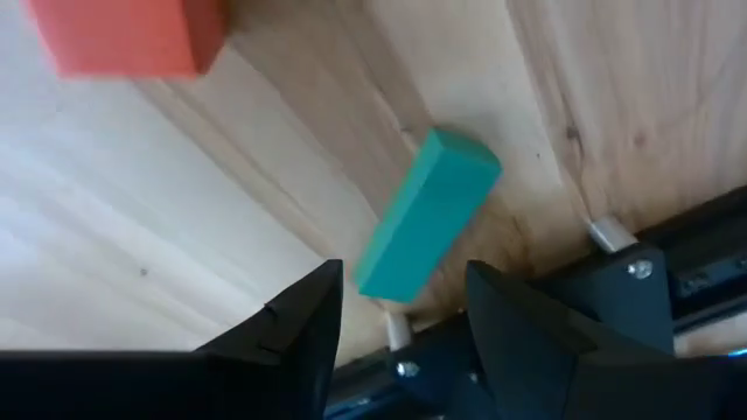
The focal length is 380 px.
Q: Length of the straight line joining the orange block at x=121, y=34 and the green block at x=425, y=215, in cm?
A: 9.5 centimetres.
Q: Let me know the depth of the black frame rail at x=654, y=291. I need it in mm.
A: 159 millimetres.
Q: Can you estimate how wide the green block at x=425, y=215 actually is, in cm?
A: 2.7 centimetres.
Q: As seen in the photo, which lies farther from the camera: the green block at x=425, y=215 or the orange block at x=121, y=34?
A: The green block.
